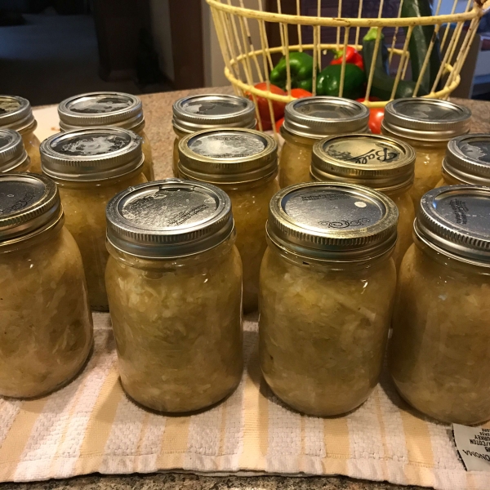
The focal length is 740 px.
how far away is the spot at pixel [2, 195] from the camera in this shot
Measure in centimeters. Around 44.5 cm.
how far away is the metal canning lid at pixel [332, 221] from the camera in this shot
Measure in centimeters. Around 42.0 cm.
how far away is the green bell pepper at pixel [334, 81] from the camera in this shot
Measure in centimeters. Around 81.4 cm.
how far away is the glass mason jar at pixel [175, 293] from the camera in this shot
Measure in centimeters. Around 42.0 cm.
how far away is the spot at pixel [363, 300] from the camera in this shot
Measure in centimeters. Around 41.8 cm.
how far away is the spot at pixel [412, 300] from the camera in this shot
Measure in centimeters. Around 43.9 cm.
